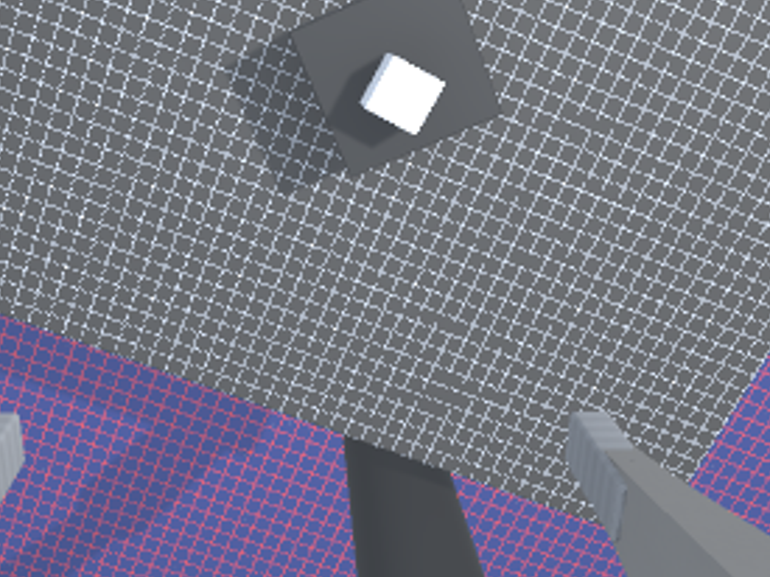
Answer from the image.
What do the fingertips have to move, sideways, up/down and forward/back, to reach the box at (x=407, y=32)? The move is 2.1 inches right, 1.6 inches up and 10.4 inches forward.
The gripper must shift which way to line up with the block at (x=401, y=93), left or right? Right, that's it.
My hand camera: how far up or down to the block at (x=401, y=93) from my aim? Approximately 0.6 inches up.
